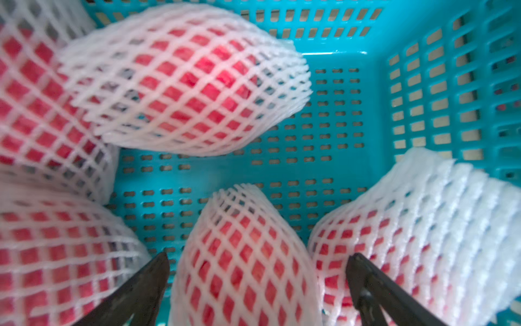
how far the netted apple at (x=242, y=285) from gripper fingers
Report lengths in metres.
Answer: 0.018
